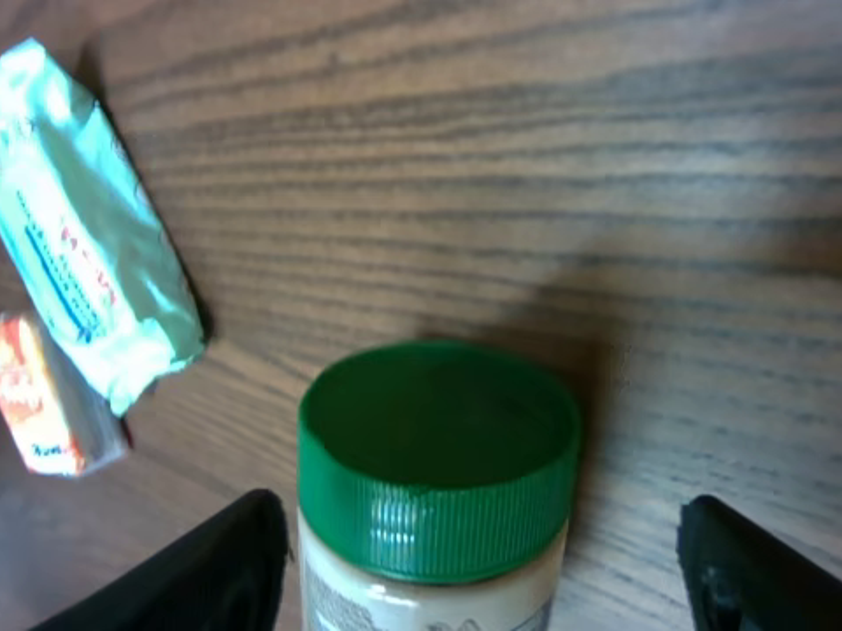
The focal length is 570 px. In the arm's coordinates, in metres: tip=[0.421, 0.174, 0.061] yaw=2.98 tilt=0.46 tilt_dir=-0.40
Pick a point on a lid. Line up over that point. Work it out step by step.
Lid: at (397, 467)
Going straight down, the gripper lands at: (510, 489)
Error right in the image: about -0.020 m
Error up in the image: about 0.002 m
Image right, in the arm's axes = (cos(yaw), sin(yaw)) = (cos(2.98), sin(2.98)) = (-0.987, 0.161)
Image up, in the arm's axes = (-sin(yaw), cos(yaw)) = (-0.161, -0.987)
Move = error right * image right + error up * image up = -0.020 * (-0.987, 0.161) + 0.002 * (-0.161, -0.987) = (0.019, -0.005) m
Goal = tip + move = (0.421, 0.174) + (0.019, -0.005) = (0.440, 0.169) m
Length of the move = sqrt(0.019^2 + (-0.005)^2) = 0.01965 m
Already lined up (within 0.02 m)? 0.01965 < 0.02, so yes
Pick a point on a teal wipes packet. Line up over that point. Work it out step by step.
Teal wipes packet: at (69, 209)
Going straight down, the gripper lands at: (510, 489)
Error right in the image: about -0.181 m
Error up in the image: about 0.033 m
Image right, in the arm's axes = (cos(yaw), sin(yaw)) = (cos(2.98), sin(2.98)) = (-0.987, 0.161)
Image up, in the arm's axes = (-sin(yaw), cos(yaw)) = (-0.161, -0.987)
Move = error right * image right + error up * image up = -0.181 * (-0.987, 0.161) + 0.033 * (-0.161, -0.987) = (0.173, -0.062) m
Goal = tip + move = (0.421, 0.174) + (0.173, -0.062) = (0.594, 0.112) m
Length of the move = sqrt(0.173^2 + (-0.062)^2) = 0.184 m
Already lined up (within 0.02 m)? 0.184 >= 0.02, so no
